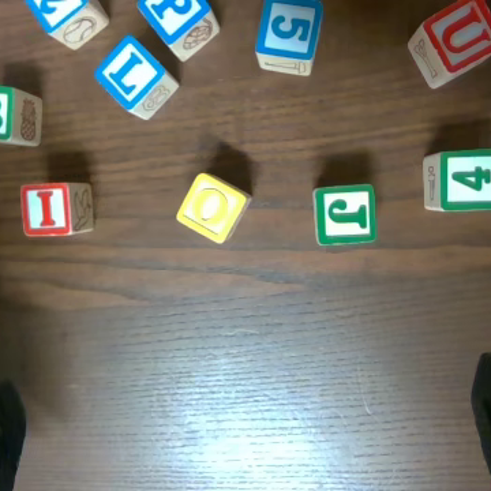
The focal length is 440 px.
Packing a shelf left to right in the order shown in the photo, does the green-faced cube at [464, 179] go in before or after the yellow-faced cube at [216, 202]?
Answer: after
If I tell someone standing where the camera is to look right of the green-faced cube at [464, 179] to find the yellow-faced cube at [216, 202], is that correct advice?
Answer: no
